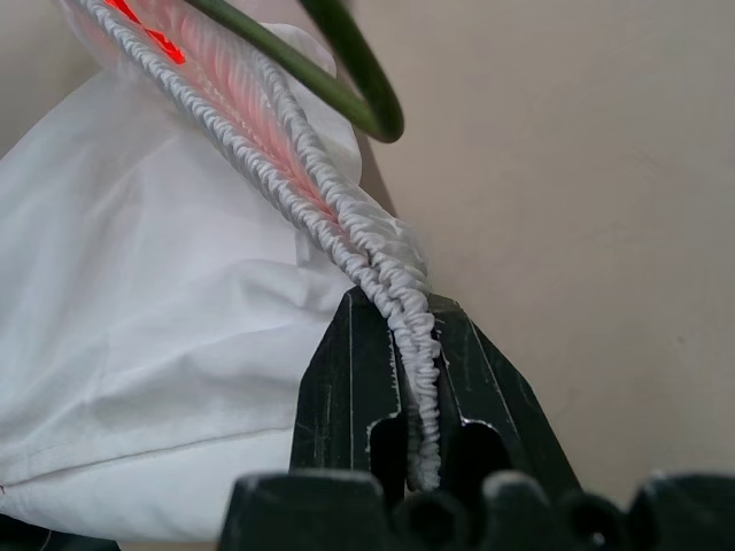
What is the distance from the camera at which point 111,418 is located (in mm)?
129

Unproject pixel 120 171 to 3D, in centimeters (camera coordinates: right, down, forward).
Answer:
(-10.8, -4.6, 20.2)

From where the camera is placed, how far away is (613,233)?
0.165 m

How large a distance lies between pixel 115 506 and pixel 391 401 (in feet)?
0.338

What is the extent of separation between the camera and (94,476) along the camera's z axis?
0.125 m

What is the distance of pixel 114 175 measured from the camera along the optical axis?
20.2 centimetres

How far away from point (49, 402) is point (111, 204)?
89 mm

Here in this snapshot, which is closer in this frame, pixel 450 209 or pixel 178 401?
pixel 178 401

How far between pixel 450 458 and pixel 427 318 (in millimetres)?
20

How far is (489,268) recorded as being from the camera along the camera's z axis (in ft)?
0.531

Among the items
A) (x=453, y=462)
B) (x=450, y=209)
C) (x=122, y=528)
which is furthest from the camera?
(x=450, y=209)

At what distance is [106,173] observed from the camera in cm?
20.4

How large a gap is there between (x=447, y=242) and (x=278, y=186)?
9.0 cm

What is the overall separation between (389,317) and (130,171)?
17.5 centimetres

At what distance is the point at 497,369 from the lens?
0.065 meters

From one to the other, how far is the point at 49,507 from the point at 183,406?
5.2 cm

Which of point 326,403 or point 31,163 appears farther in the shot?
point 31,163

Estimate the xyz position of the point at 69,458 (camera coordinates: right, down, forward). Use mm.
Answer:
(-85, 53, 130)

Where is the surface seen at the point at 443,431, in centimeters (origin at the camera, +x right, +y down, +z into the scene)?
(1.1, 2.1, 6.2)

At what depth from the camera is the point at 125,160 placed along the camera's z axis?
20.3cm

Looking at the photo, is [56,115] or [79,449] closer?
[79,449]

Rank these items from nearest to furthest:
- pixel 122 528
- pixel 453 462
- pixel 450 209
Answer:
pixel 453 462 < pixel 122 528 < pixel 450 209

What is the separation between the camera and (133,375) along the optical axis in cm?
12.8
